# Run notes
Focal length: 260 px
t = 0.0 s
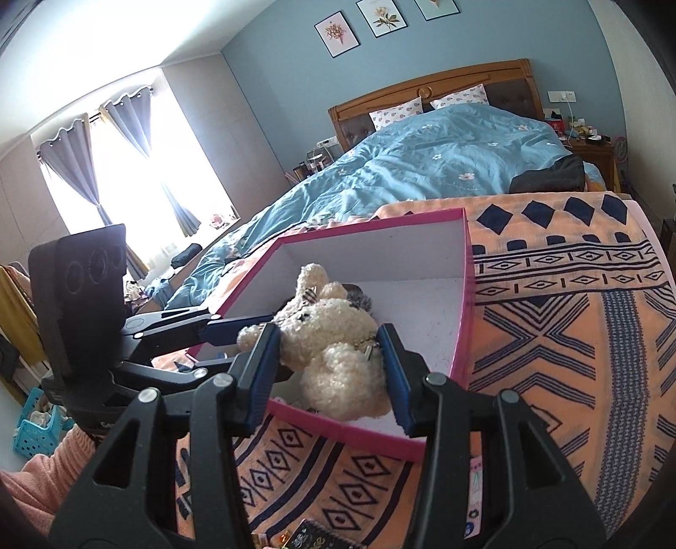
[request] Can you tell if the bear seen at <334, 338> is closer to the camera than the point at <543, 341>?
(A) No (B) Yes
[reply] B
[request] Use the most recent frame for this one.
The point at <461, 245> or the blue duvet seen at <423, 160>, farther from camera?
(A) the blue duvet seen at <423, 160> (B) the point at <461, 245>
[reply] A
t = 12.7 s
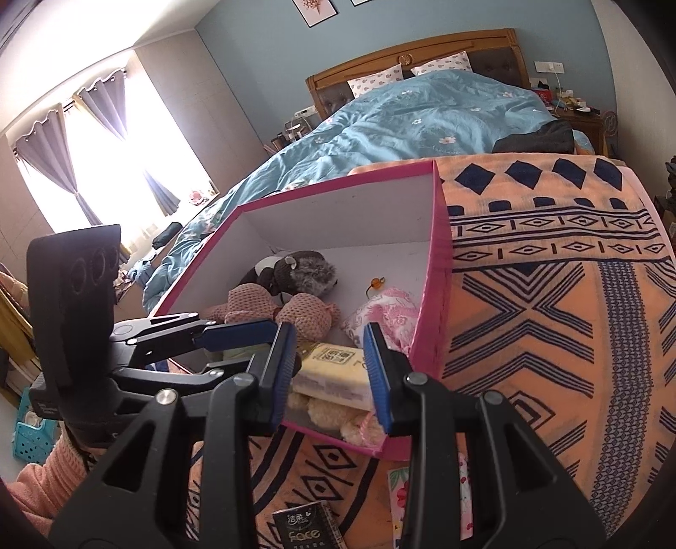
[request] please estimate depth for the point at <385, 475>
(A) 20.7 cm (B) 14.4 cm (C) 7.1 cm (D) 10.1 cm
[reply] B
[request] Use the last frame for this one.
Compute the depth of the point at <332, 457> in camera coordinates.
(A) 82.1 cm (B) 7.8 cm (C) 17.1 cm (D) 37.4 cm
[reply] C
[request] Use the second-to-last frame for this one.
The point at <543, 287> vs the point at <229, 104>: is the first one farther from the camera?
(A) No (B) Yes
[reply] A
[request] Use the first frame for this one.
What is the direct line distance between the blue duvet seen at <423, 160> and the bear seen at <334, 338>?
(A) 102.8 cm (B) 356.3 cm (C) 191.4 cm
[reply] A
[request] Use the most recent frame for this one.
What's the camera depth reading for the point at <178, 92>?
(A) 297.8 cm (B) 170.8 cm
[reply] B
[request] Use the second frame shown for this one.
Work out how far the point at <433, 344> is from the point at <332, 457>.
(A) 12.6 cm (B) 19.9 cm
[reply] A
